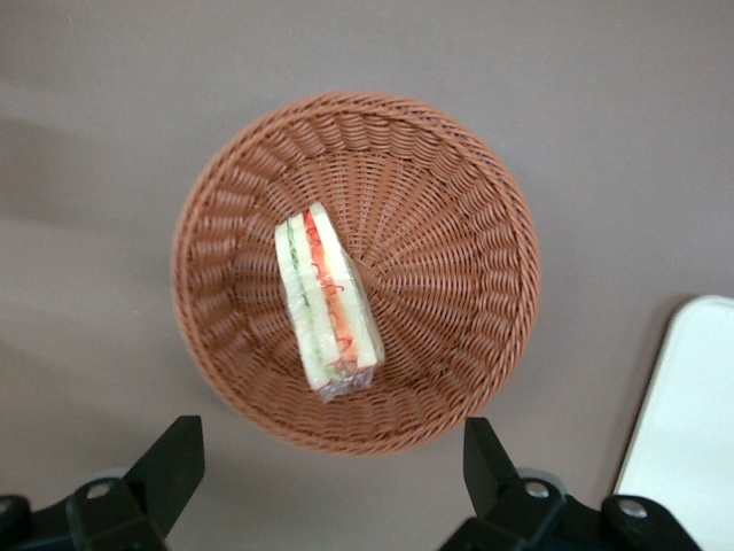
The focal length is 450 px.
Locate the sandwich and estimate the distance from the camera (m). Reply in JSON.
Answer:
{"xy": [328, 302], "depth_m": 0.313}

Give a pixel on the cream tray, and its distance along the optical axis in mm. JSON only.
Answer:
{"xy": [694, 424], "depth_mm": 428}

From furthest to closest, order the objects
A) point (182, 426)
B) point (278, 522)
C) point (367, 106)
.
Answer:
point (278, 522) → point (367, 106) → point (182, 426)

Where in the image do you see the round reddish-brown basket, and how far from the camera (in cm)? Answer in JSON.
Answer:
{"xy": [458, 230], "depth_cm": 38.8}

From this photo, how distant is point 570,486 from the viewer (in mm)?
440

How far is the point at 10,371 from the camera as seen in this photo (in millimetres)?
421

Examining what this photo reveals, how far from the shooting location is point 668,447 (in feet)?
1.42

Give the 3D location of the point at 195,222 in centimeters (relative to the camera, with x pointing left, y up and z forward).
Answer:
(13.6, 4.6, 34.6)

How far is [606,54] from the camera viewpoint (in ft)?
1.23

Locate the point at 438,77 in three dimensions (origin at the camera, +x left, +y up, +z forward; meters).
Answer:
(-0.058, 0.174, 0.377)

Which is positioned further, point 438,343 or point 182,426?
point 438,343

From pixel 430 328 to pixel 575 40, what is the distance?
0.899 ft

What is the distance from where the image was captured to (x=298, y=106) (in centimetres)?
33.0

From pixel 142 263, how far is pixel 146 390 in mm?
123

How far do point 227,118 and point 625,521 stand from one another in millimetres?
391

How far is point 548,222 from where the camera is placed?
39.7 centimetres

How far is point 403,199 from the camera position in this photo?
0.38 m

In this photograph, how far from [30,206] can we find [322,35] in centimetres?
30.0

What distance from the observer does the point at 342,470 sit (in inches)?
17.23

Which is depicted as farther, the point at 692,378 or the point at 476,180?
the point at 692,378
